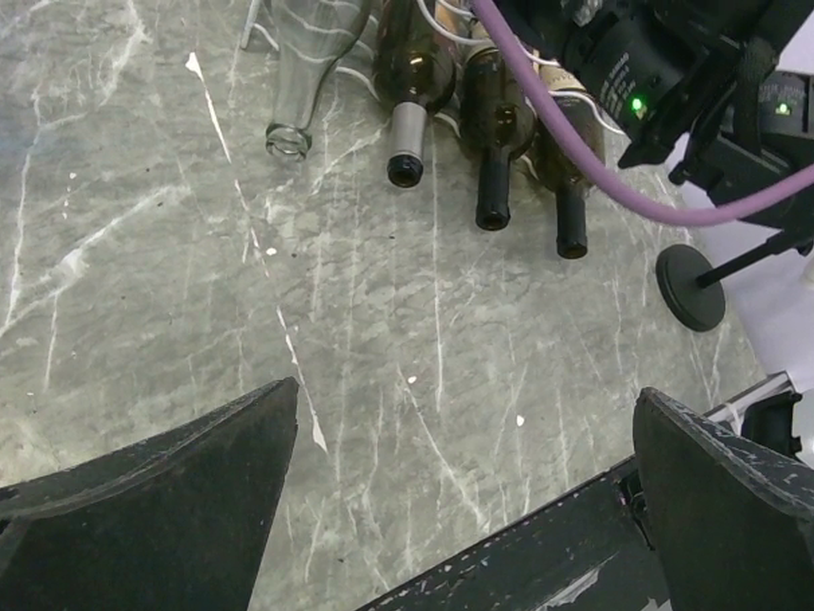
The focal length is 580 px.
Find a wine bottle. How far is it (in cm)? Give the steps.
Location: (499, 120)
Edge pixels: (461, 136), (532, 136)
Apparent span = 532 − 461 = 71 px
Actual span ≈ 6.7 cm
Distance from the camera = focal length × actual span / apparent span = 580 × 6.7 / 71 = 54.7 cm
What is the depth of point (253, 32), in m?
0.482
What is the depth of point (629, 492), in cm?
54.1
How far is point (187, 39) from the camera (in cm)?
44.8
